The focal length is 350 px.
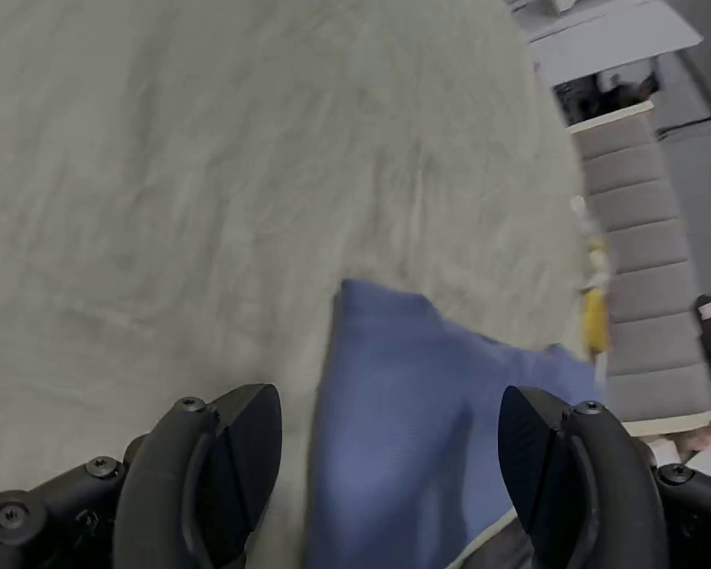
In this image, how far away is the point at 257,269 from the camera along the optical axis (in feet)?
0.445

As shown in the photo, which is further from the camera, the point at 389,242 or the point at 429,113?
the point at 429,113

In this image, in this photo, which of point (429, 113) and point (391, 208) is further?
point (429, 113)

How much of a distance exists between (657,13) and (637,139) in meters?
2.511

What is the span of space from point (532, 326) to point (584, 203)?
0.917 metres

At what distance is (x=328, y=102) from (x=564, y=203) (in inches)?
29.34

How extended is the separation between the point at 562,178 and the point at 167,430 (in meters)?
0.932

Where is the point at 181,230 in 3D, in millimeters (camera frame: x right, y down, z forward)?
(-61, -17, 113)

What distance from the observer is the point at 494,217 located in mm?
338

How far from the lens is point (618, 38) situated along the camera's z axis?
74.41 inches

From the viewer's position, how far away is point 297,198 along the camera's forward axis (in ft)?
0.505

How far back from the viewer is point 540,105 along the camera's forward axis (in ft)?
2.309

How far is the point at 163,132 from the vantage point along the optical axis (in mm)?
108

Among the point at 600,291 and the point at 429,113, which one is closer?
the point at 429,113

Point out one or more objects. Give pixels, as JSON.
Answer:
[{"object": "shirt", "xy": [396, 451]}]

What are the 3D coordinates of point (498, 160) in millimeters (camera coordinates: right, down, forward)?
(170, -146, 378)

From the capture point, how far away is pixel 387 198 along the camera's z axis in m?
0.205

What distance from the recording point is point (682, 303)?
0.743 metres
